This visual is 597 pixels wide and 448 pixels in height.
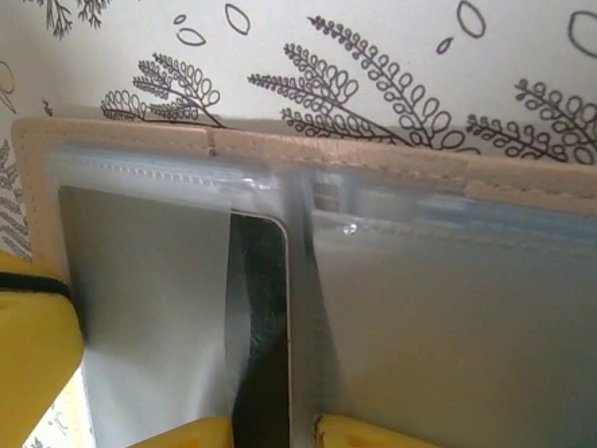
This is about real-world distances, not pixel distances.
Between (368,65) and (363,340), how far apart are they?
0.129 feet

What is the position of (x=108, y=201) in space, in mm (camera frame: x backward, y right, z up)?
(-104, -38, 4)

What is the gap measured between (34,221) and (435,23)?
0.106 m

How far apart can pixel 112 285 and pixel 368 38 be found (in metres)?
0.075

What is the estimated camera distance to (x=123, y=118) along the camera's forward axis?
101 mm

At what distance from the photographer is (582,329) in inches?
2.51

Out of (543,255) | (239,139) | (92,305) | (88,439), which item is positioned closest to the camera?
(543,255)

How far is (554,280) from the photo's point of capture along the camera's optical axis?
6.4 cm

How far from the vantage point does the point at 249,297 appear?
8.6cm

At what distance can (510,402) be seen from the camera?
71 mm

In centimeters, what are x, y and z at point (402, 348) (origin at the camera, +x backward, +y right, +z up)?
(-7.7, 1.5, -1.8)

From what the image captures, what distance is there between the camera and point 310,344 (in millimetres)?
83

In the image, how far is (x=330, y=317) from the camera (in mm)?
80

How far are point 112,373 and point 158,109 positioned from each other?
67 mm

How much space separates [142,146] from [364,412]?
2.43 inches

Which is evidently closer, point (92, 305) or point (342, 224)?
point (342, 224)

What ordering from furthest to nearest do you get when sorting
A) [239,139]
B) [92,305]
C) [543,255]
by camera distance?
[92,305]
[239,139]
[543,255]

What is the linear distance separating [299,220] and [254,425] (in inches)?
1.55

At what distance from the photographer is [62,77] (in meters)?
0.107

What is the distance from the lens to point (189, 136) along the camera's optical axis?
9.1 cm

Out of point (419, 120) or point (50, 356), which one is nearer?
point (419, 120)

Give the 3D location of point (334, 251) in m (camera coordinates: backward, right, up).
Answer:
(-0.077, 0.005, -0.004)

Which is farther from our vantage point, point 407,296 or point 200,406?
point 200,406
